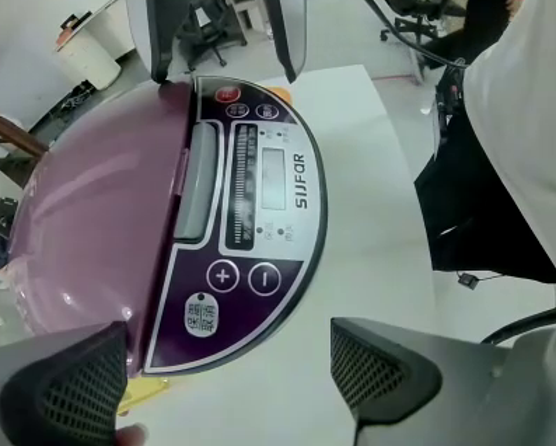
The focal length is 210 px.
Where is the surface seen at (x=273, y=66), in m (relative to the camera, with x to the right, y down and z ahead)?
(0.023, -1.344, 1.598)

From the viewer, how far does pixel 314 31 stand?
5.582 feet

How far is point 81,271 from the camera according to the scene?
0.256 feet

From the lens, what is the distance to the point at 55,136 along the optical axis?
65.37 inches

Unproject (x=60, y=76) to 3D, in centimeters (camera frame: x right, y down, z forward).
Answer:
(-274.5, -202.4, 150.1)

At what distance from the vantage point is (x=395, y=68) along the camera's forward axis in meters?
1.42

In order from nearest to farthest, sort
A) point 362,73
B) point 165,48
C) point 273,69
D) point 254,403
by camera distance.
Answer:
1. point 165,48
2. point 254,403
3. point 362,73
4. point 273,69

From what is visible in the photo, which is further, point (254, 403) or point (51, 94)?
point (51, 94)

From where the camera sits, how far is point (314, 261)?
10.9 cm

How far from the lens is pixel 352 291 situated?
291mm

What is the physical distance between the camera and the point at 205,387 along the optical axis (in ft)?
0.87

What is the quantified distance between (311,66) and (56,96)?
3477 mm

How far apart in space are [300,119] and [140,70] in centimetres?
256.1

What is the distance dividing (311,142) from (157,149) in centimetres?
9.7

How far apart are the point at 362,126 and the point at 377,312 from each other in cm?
30.6

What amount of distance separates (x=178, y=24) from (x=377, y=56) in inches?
80.66

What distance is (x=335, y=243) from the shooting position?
0.32m

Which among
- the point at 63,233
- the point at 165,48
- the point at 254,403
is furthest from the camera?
the point at 254,403

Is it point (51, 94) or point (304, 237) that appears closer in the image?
point (304, 237)

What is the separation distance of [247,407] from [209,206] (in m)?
0.32

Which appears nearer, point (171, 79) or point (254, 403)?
point (171, 79)

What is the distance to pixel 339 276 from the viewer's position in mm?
299

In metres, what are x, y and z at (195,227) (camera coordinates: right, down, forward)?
(-0.042, 0.003, 0.101)
